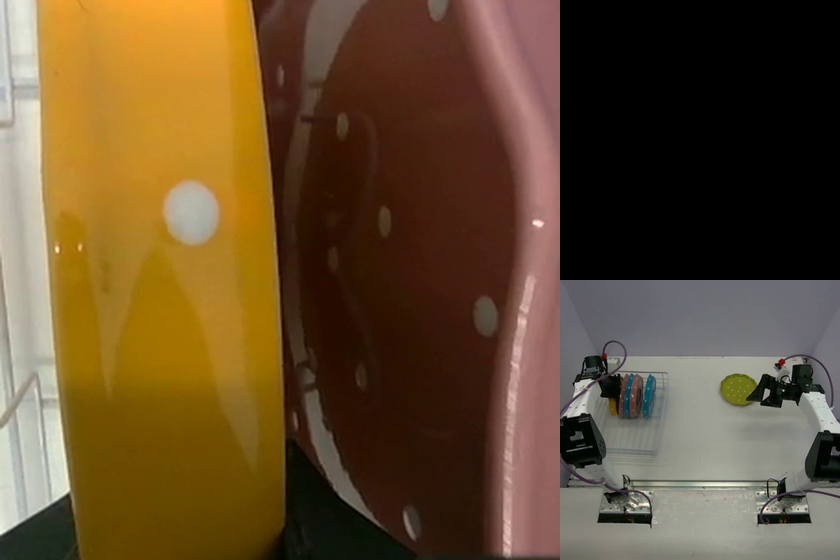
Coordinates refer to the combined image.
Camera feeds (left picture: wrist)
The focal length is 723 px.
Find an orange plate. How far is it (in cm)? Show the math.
Pixel: (166, 291)
Opposite edges: (51, 308), (277, 294)
Apparent size = √((277 − 51)² + (308 − 294)²) = 226 px
Real size ≈ 2.5 cm
Distance = focal length × real size / apparent size = 723 × 2.5 / 226 = 8.0 cm
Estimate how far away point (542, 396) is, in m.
0.08
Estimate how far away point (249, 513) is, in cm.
9.0
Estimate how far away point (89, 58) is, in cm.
7.5
